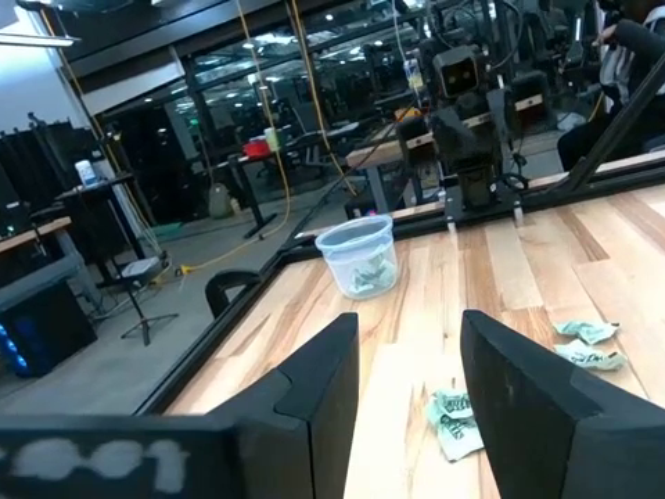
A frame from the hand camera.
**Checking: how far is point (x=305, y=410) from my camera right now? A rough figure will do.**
~6 centimeters

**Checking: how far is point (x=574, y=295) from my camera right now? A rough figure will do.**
~44 centimeters

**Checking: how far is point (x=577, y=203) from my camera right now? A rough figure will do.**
~67 centimeters

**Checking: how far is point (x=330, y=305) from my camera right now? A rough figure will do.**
~61 centimeters

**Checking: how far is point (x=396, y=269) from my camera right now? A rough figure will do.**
~61 centimeters

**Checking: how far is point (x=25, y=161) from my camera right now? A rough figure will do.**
~362 centimeters

